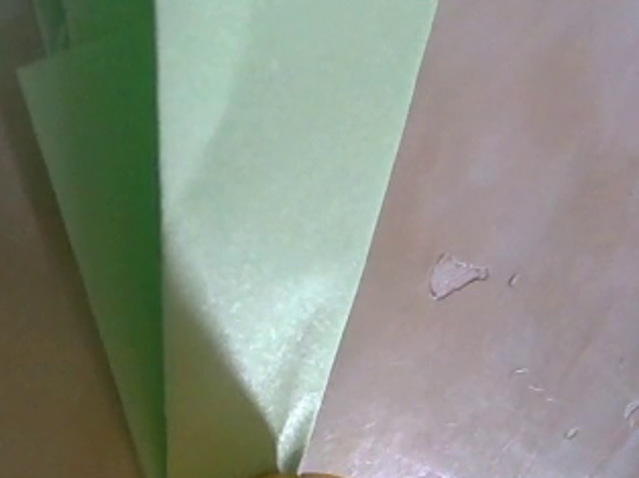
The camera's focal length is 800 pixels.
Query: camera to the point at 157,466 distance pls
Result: Approximately 78 mm.
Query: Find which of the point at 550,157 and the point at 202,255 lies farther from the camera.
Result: The point at 550,157 lies farther out.
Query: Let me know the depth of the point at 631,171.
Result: Maybe 126 mm.
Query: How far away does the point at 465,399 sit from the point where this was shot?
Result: Estimated at 116 mm.
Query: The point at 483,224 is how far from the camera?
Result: Somewhere near 104 mm.
